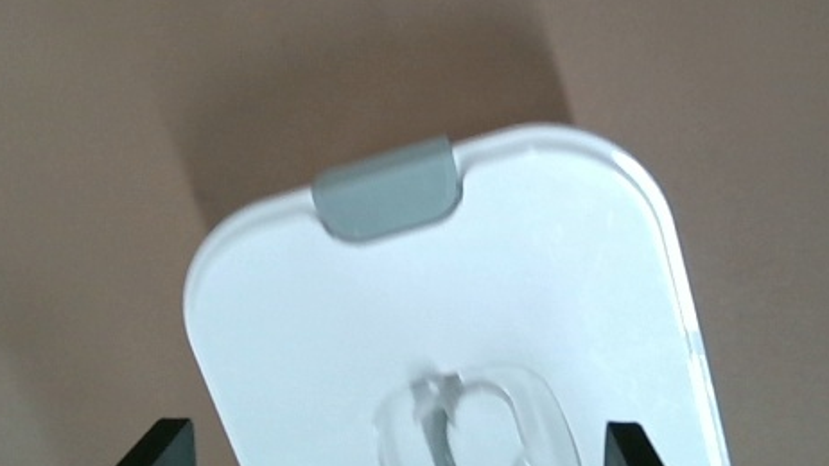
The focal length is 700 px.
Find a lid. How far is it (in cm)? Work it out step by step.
Position in the image: (424, 330)
Endpoints: (232, 444), (697, 331)
Apparent size = √((697 − 232)² + (444 − 331)²) = 479 px
Real size ≈ 23.6 cm
Distance = focal length × real size / apparent size = 700 × 23.6 / 479 = 34.5 cm
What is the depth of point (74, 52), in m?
0.452
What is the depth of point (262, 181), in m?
0.471
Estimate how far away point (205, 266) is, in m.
0.323
